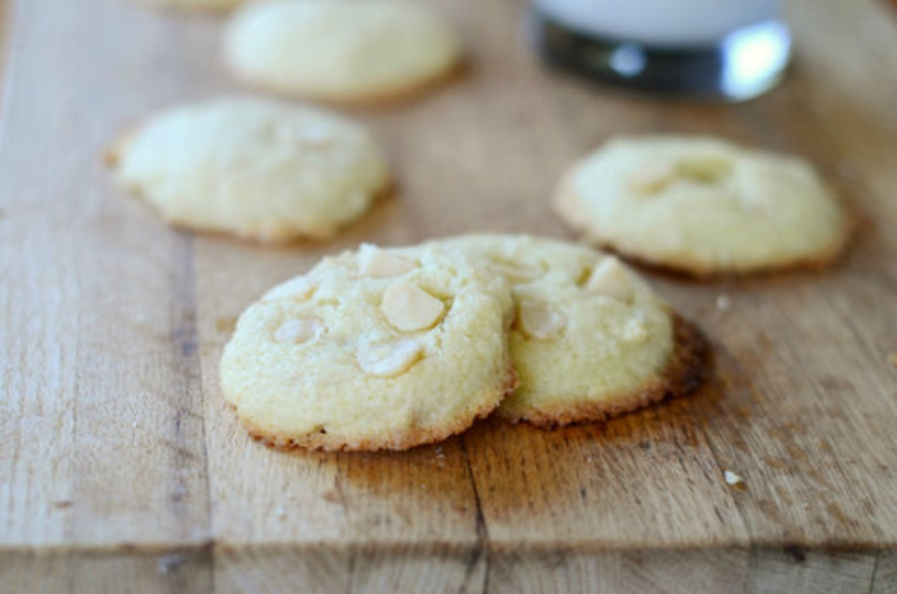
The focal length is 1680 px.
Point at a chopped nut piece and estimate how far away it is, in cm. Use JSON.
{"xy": [389, 357], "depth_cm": 30.7}
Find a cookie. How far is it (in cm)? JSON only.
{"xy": [705, 204], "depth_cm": 37.9}
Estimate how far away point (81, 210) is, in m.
0.382
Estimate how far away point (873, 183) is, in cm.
41.9
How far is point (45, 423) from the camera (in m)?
0.312
